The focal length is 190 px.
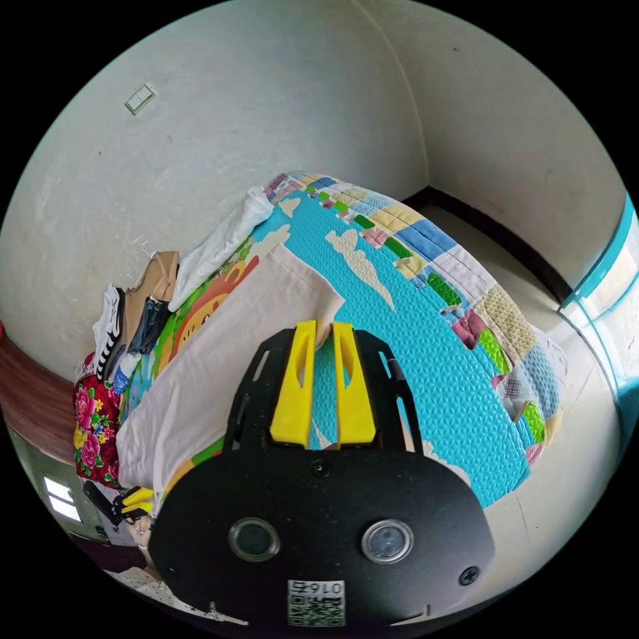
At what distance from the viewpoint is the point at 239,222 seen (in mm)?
463

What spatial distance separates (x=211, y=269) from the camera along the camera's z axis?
0.51 meters

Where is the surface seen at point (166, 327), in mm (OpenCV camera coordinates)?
(-614, 8, 589)

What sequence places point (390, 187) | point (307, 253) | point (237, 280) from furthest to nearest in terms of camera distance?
point (390, 187) > point (237, 280) > point (307, 253)

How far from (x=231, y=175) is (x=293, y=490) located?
3.280 feet

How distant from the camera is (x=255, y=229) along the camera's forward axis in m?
0.48

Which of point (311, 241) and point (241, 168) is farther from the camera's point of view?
point (241, 168)

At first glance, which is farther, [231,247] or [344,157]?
[344,157]

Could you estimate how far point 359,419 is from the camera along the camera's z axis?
2.53 inches

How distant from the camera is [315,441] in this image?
0.593 ft

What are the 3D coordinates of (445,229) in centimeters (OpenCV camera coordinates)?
(73.7, -57.4, 89.0)

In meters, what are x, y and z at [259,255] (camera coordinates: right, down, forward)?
(-0.142, -0.161, 0.399)

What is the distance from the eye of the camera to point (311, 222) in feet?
1.17

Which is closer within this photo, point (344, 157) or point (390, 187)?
point (344, 157)

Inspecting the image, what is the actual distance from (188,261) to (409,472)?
35.91 inches

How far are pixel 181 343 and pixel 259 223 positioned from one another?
41.1 cm

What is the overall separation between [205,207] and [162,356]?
672mm

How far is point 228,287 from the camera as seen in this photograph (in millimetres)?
418

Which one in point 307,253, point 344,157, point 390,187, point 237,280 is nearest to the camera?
point 307,253

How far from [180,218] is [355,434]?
1.04m

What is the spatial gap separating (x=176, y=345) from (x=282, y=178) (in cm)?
74.5

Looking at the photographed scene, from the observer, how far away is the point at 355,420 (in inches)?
2.52

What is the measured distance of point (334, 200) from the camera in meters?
0.38
